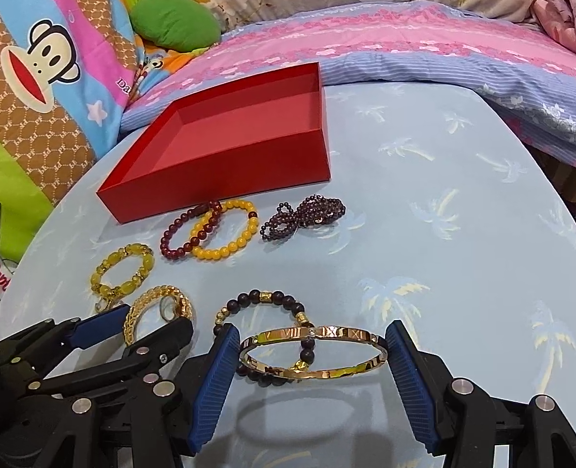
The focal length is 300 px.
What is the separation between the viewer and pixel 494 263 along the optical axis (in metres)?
0.158

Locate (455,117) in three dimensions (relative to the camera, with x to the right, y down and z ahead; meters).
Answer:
(0.188, -0.137, 0.286)

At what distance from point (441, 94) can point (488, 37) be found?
44.6 centimetres

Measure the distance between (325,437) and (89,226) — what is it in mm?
367

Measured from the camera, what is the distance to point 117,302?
225mm

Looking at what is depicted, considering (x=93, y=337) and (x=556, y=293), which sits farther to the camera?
(x=93, y=337)

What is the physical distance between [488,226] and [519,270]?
0.137 feet

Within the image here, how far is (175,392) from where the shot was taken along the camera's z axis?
6.9 centimetres

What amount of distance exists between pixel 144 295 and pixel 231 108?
0.334m

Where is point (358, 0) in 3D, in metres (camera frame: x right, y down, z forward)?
(0.247, -0.923, 0.884)

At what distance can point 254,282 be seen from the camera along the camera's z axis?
0.659 ft

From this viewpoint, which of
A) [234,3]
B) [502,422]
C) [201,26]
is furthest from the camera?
[234,3]

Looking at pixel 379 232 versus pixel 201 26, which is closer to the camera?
pixel 379 232

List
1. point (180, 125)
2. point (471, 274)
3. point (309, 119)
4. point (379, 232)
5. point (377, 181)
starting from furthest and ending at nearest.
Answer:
point (180, 125) > point (309, 119) > point (377, 181) > point (379, 232) > point (471, 274)

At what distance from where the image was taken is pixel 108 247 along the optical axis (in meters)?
0.285

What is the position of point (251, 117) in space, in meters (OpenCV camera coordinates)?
(-0.053, -0.163, 0.396)

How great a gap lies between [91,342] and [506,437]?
0.224 metres

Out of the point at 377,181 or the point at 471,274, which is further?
the point at 377,181

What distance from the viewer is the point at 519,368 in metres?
0.111

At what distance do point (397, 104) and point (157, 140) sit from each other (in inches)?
12.87

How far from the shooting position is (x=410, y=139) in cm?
27.0

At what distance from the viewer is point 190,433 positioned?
5.9cm

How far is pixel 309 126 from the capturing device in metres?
0.334
